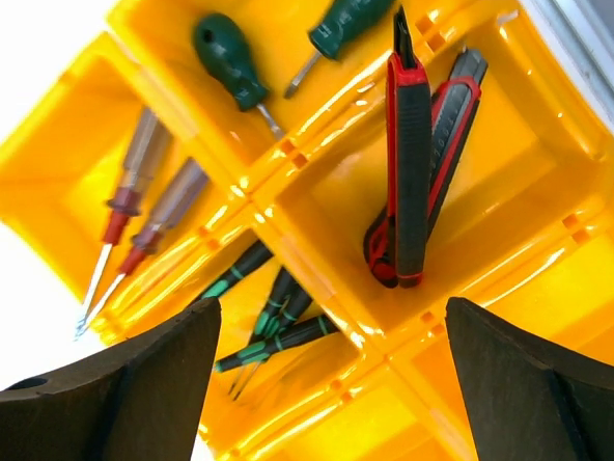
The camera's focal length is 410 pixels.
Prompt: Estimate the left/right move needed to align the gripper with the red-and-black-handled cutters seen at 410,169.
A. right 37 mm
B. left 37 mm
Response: A

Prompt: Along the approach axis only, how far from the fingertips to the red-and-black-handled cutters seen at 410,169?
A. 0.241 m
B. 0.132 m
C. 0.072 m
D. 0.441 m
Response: C

